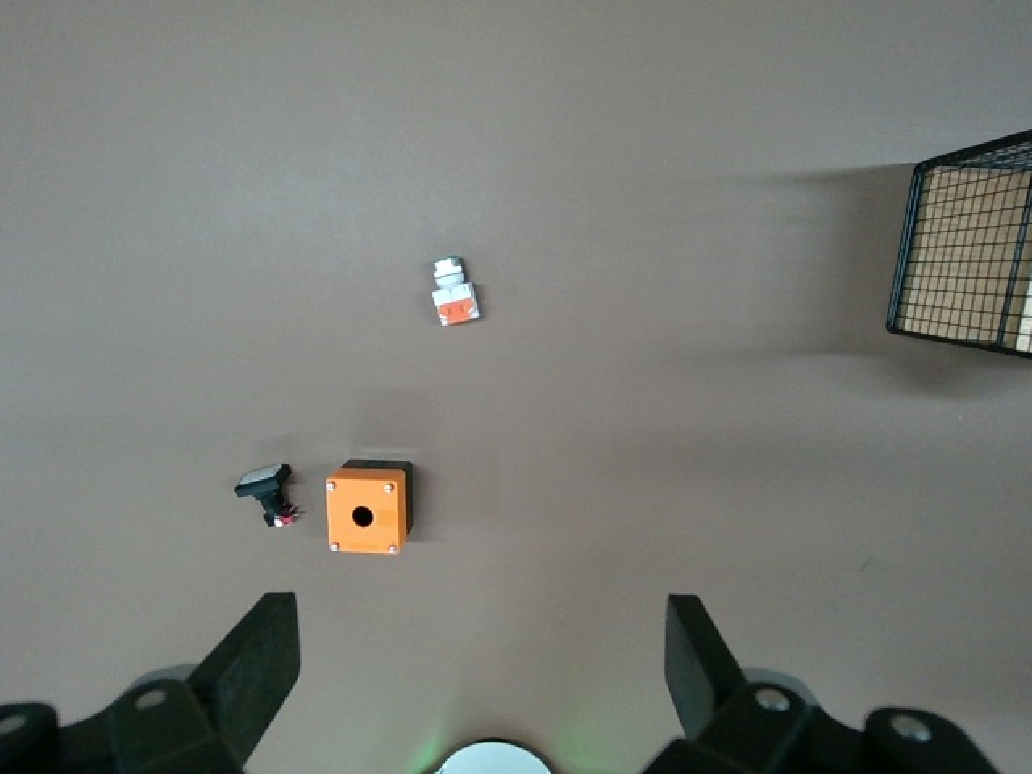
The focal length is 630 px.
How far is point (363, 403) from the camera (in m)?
0.655
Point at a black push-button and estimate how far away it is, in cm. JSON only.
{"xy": [266, 489], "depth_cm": 65.0}
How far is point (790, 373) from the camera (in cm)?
62.1
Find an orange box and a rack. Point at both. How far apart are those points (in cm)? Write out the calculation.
Orange box: pixel (366, 508), depth ≈ 62.3 cm
Rack: pixel (968, 249), depth ≈ 53.7 cm
Gap across the image ≈ 59.3 cm
Depth gap = 62.3 - 53.7 = 8.6 cm
Straight-line distance = √(gap across the image² + depth gap²) = √(59.3² + 8.6²) = 59.9 cm
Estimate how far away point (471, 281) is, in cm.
62.3
